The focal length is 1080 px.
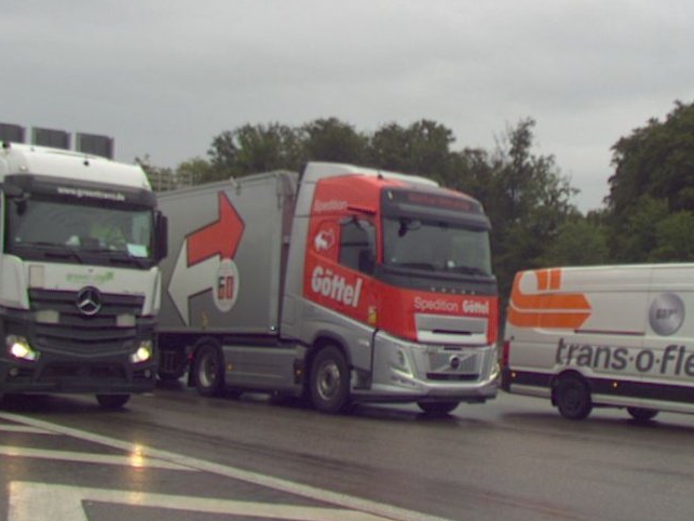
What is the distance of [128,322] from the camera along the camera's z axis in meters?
15.8

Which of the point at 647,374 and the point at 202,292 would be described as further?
the point at 202,292

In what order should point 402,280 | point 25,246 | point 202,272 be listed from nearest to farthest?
point 25,246 → point 402,280 → point 202,272

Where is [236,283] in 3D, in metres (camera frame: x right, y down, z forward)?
(-1.92, 0.40, 18.85)

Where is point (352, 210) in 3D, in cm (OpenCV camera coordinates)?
(9, -75, 1658)

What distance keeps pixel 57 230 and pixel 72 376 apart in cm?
321

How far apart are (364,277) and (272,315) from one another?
104 inches

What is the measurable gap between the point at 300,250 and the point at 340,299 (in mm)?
1385

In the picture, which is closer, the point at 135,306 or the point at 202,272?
the point at 135,306

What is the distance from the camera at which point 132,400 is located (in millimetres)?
16385

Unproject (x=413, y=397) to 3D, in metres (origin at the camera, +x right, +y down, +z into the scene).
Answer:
(1.13, 2.25, 18.23)

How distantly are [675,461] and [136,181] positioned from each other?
358 inches

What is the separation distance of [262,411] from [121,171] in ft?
13.7

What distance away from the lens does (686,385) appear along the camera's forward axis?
16020mm

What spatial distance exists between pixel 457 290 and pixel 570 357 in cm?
257

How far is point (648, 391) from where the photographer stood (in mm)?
16637

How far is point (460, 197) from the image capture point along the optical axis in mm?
17388

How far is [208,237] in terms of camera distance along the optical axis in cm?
1990

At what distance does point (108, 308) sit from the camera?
15633mm

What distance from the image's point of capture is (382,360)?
15882 mm

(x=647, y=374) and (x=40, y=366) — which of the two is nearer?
(x=40, y=366)

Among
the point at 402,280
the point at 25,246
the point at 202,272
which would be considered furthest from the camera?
the point at 202,272

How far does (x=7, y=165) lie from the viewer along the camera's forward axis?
1527 cm
